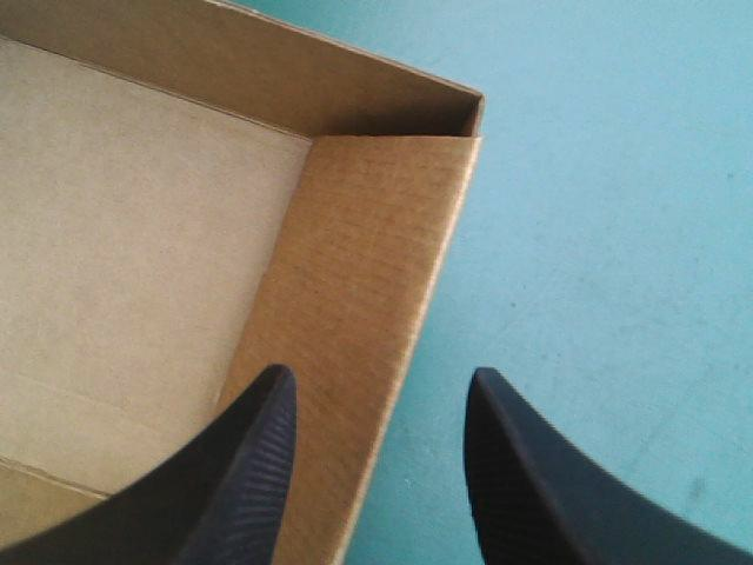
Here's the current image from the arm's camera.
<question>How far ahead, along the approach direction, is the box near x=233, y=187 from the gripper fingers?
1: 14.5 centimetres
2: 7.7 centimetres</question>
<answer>1</answer>
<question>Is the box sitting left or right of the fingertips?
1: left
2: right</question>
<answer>1</answer>
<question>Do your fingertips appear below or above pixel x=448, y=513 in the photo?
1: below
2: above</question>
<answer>2</answer>
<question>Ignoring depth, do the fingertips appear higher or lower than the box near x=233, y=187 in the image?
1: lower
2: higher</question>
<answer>1</answer>
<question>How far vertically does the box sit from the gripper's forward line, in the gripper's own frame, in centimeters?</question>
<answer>1.1 centimetres up</answer>
